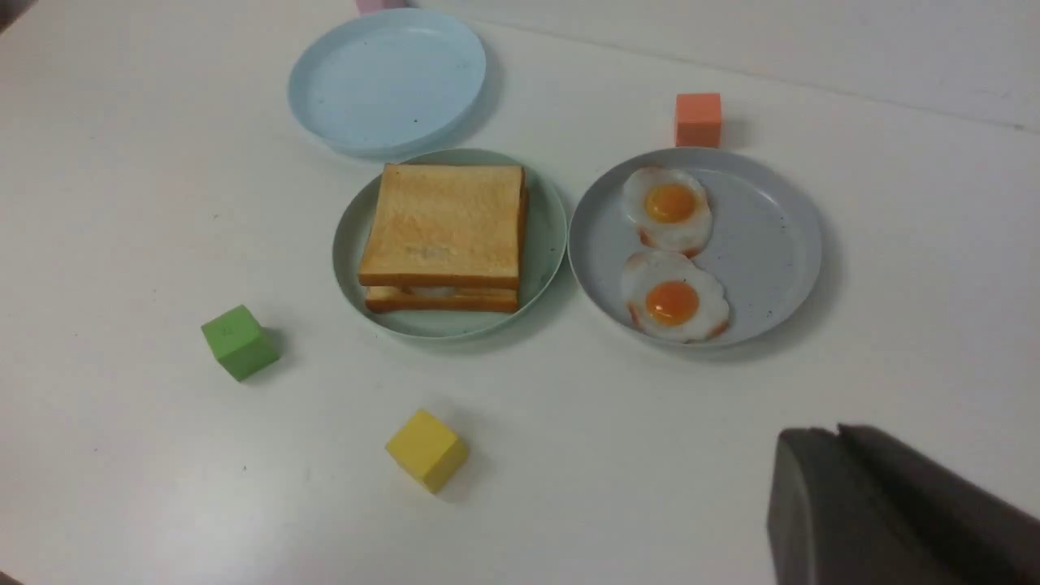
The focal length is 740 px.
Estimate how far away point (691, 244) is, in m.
0.57
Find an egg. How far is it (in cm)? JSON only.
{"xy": [673, 295], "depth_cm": 54.5}
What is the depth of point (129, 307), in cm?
59.7
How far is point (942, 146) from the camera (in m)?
0.61
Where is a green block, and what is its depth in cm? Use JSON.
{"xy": [236, 338], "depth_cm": 53.0}
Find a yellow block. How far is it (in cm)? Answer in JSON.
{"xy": [427, 449], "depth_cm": 47.3}
